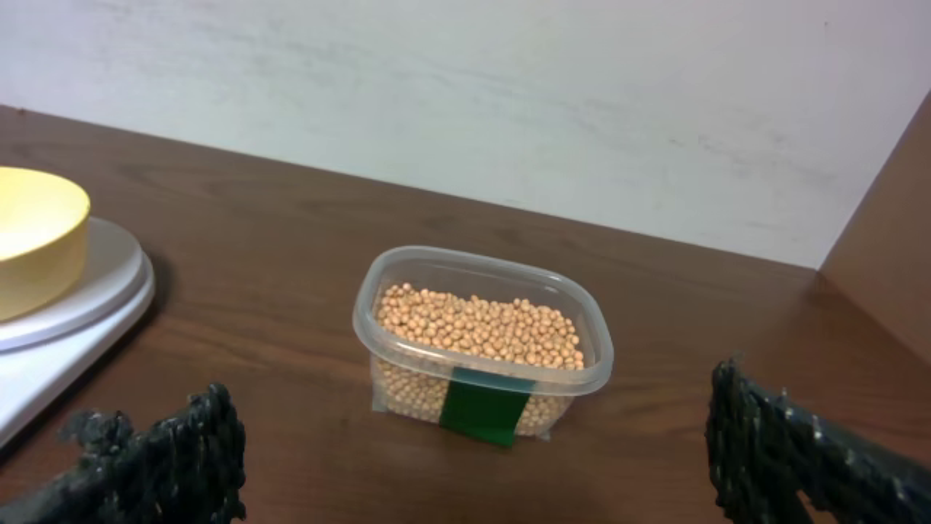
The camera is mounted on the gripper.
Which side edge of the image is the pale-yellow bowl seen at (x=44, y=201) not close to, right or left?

right

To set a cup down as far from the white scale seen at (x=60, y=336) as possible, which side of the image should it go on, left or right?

right

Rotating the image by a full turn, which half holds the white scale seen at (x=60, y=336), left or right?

left

